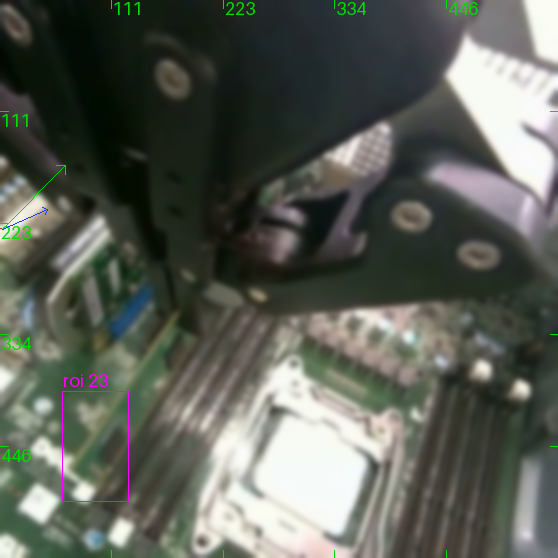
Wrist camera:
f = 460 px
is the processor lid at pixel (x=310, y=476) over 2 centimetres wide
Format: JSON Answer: {"value": true}
